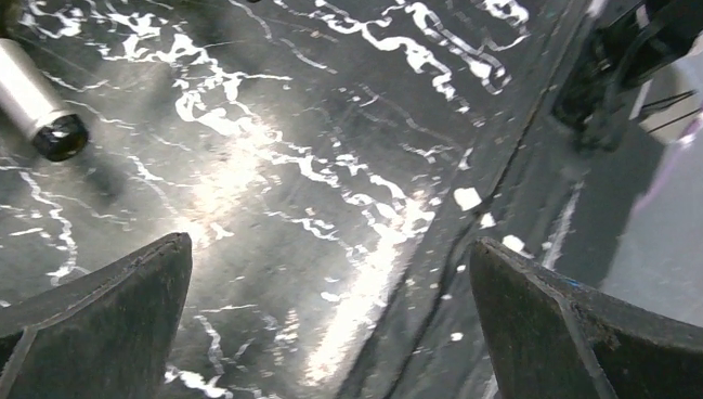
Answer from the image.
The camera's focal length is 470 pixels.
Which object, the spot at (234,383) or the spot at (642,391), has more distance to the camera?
It's the spot at (234,383).
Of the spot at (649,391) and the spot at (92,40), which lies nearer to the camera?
The nearer one is the spot at (649,391).
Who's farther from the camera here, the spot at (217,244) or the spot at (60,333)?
The spot at (217,244) is the more distant one.
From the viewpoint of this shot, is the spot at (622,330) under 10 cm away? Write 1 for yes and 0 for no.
1
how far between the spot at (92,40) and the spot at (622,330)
Approximately 38.9 cm.
